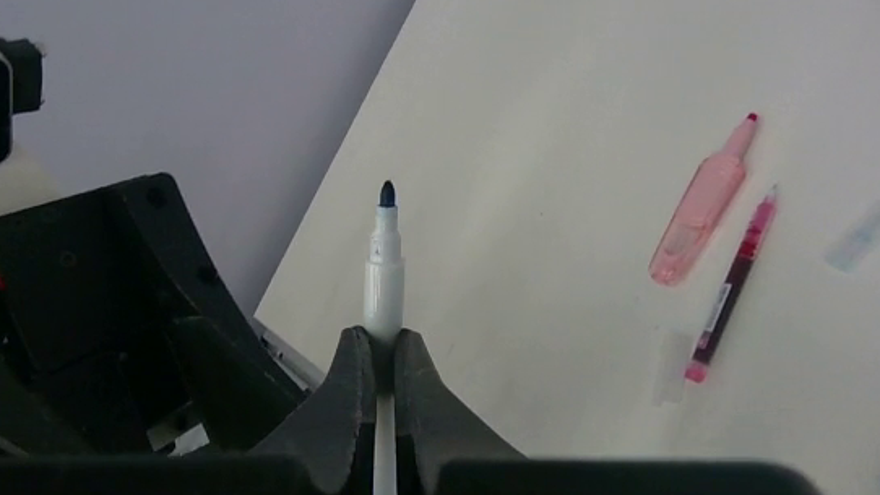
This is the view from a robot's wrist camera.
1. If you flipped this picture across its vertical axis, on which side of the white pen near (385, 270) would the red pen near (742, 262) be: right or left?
left
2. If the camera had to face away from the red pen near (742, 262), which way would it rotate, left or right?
left
